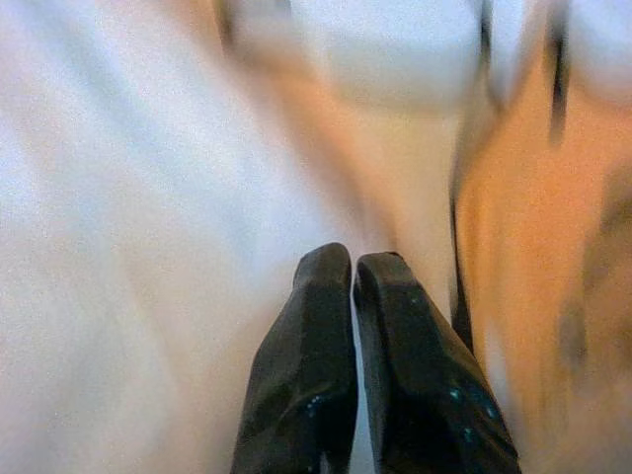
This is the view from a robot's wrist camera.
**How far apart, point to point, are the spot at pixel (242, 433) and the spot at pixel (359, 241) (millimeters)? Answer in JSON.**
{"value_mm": 69}

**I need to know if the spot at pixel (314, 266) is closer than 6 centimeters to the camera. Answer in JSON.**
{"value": false}

